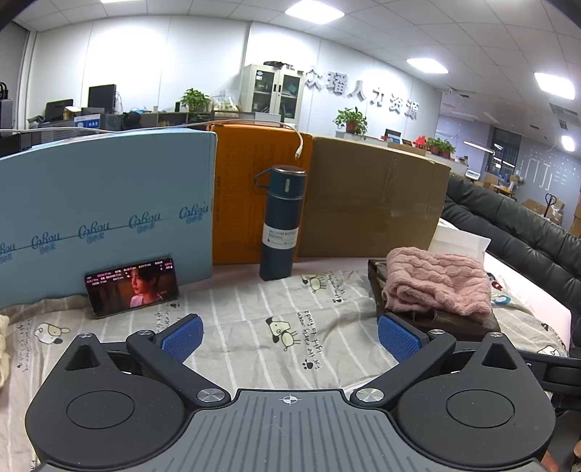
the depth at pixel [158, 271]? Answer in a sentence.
It's about 423 mm away.

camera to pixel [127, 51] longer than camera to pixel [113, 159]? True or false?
True.

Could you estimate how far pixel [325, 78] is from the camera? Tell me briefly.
3901 mm from the camera.

